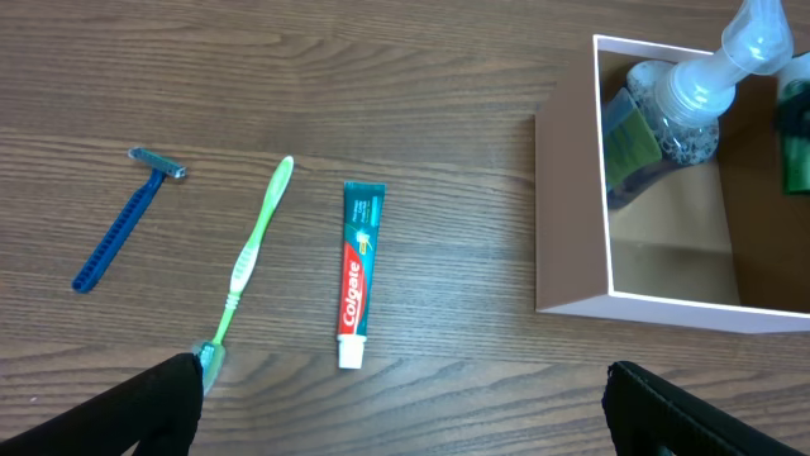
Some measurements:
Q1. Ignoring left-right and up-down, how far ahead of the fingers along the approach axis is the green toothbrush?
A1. 152 mm

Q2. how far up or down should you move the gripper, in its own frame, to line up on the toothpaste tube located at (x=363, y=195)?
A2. down 50 mm

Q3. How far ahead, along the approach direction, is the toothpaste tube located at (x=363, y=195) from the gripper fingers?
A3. 240 mm

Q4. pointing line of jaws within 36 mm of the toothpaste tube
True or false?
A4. false

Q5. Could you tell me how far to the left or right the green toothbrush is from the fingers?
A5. left 140 mm

